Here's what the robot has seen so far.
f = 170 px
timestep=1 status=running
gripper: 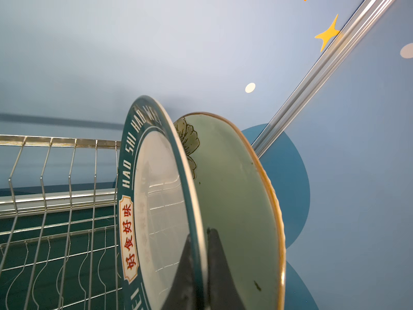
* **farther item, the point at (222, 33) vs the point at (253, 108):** the point at (253, 108)
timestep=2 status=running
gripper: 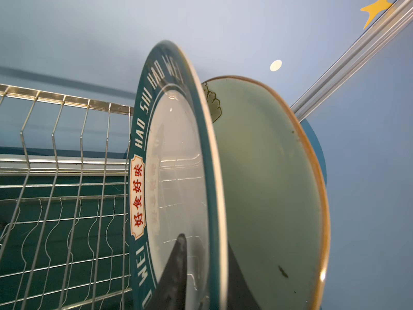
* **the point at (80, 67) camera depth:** 262 mm
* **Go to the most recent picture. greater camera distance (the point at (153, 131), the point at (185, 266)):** the point at (153, 131)
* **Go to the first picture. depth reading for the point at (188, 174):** 80 mm
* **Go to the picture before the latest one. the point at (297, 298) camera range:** 534 mm
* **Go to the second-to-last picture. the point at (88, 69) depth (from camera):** 248 mm
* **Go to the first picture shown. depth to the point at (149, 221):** 198 mm
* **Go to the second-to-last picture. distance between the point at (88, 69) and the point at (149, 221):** 232 mm
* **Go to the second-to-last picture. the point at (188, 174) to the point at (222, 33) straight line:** 295 mm
